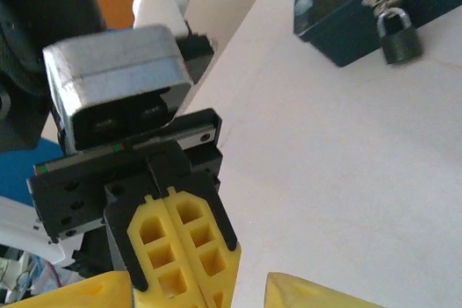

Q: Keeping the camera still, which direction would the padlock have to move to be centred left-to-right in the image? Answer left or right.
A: left
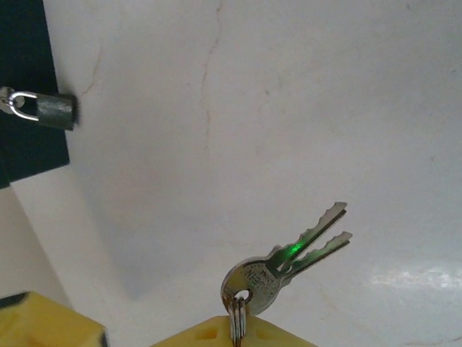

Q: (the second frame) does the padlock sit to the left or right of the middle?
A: left
